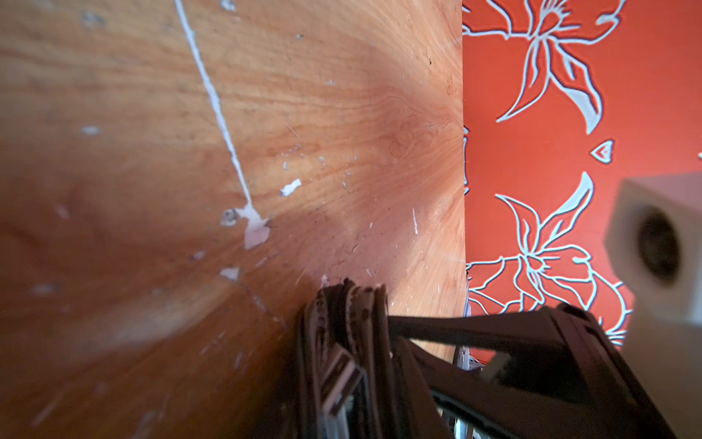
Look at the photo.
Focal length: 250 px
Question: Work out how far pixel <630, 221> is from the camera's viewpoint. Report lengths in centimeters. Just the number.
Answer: 9.1

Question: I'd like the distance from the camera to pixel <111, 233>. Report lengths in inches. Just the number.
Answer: 1.8

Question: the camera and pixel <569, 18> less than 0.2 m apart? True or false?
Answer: false

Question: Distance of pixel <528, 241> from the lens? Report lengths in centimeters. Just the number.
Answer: 60.4

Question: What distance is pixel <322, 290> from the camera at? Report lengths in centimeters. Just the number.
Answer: 9.9

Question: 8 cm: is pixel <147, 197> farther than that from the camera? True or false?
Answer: false

